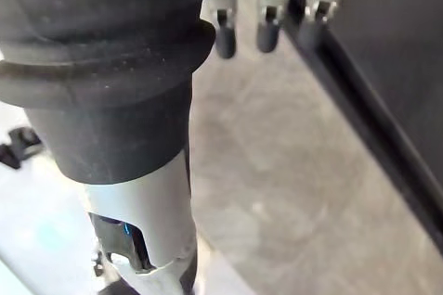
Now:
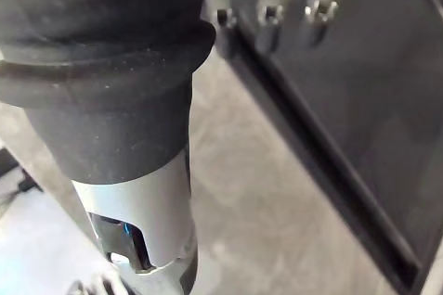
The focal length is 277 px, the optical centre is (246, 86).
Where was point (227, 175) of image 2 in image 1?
[274, 127]
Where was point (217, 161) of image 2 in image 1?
[265, 114]
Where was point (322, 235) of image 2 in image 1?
[366, 189]
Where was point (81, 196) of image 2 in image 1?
on the gripper
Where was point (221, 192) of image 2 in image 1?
[269, 142]
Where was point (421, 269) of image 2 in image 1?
out of view
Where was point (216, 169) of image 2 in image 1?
[264, 120]
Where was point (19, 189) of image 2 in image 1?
hidden
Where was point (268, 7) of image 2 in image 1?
on the gripper
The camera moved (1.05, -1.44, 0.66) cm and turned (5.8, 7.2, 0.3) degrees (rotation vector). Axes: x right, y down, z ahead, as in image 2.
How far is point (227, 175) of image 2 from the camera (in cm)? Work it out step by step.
Match in image 1: (274, 127)
Lens distortion: small
Without the rotation = (274, 127) rotated by (-5.8, -7.2, -0.3) degrees = (240, 156)
Shift in y = 156 - 175 = -19 px
Pixels from centre = 156 - 86 = 70 px
Depth = (focal length × move down - pixels from centre × move ahead) / shift = (277 × (-1.44) - 70 × 0.66) / (-19) = (-398.88 - 46.2) / (-19) = -445.08 / (-19) = 23.4 cm
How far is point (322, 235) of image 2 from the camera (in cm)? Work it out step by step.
Match in image 1: (366, 189)
Lens distortion: small
Without the rotation = (366, 189) rotated by (-5.8, -7.2, -0.3) degrees = (331, 216)
Shift in y = 216 - 235 = -19 px
Pixels from centre = 216 - 86 = 130 px
Depth = (focal length × move down - pixels from centre × move ahead) / shift = (277 × (-1.44) - 130 × 0.66) / (-19) = (-398.88 - 85.8) / (-19) = -484.68 / (-19) = 25.5 cm
